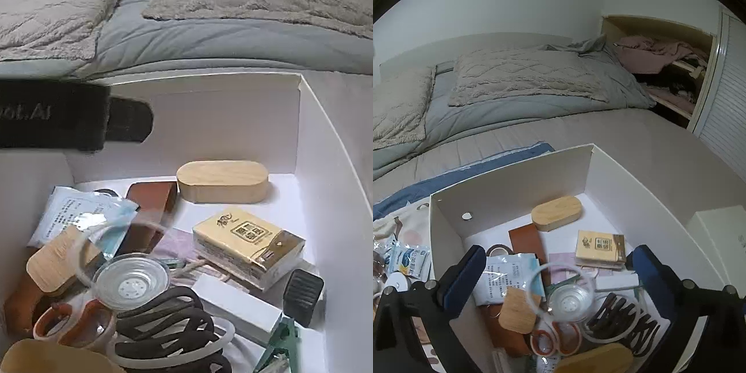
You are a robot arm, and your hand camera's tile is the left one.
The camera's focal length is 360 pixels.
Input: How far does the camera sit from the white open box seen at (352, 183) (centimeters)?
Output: Depth: 17.6 centimeters.
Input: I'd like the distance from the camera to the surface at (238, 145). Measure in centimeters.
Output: Depth: 34.4 centimeters.
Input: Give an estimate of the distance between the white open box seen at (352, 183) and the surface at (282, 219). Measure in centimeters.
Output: Close to 13.5 centimeters.
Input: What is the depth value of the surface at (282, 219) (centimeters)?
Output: That's 30.7 centimeters.
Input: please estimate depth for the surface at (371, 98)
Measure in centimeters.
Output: 54.0 centimeters from the camera.
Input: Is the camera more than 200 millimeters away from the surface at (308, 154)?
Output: Yes.
